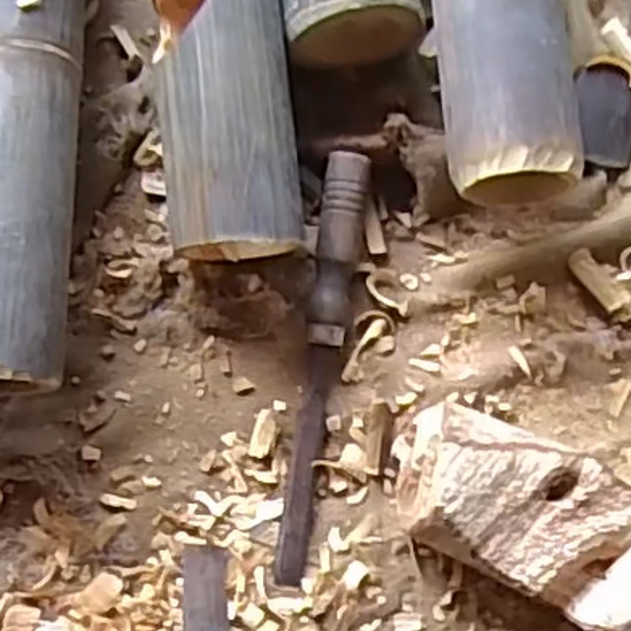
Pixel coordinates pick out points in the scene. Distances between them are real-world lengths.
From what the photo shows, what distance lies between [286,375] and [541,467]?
0.144 meters

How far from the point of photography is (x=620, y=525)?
1.554ft

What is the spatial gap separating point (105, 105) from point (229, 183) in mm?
119

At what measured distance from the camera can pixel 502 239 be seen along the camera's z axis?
0.547m

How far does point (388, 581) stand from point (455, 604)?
3.7cm

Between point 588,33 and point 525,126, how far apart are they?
0.424 ft

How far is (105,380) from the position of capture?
0.525 m

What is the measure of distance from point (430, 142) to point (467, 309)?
95mm

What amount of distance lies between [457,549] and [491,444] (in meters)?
0.056

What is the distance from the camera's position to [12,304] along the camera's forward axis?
44.7cm

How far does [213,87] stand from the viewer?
1.581 feet

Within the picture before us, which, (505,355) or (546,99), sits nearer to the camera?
(546,99)

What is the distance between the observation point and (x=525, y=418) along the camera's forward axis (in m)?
0.532

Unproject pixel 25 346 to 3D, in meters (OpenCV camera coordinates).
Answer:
(-0.143, 0.015, 0.445)

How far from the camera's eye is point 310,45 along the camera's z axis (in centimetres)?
52.5

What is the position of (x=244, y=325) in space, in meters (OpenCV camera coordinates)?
(-0.041, 0.006, 0.528)

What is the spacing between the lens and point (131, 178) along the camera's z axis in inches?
21.55

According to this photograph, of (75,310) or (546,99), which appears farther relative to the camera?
(75,310)

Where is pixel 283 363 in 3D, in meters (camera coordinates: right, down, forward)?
(-0.019, 0.028, 0.526)

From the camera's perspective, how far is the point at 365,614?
1.665ft

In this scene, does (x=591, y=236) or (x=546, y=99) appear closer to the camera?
(x=546, y=99)
